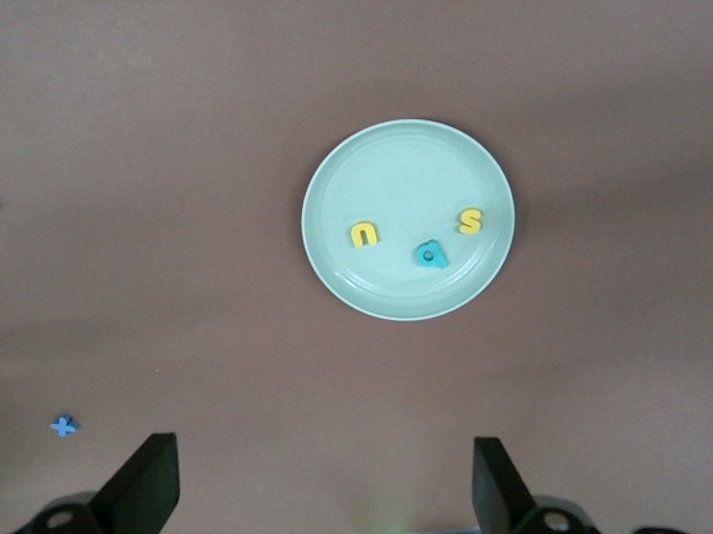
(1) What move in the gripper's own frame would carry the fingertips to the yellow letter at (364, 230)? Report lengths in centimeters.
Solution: right 1.5 / up 5.6 / forward 33.5
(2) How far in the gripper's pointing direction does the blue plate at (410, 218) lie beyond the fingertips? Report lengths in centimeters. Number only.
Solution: 33.5
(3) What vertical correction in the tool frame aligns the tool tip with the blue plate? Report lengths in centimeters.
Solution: up 6.7
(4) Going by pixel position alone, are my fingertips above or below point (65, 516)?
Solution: above
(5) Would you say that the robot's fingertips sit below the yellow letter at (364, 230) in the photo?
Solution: yes
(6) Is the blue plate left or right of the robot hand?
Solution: right
